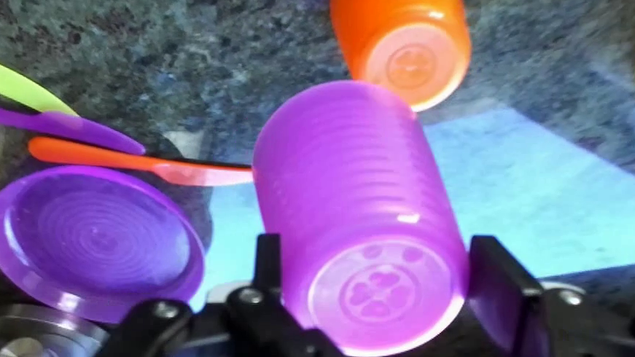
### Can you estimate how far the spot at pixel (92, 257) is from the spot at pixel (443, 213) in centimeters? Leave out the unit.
39.2

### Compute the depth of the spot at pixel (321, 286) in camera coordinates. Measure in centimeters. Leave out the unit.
14.9

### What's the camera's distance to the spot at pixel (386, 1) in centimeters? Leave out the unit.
26.9

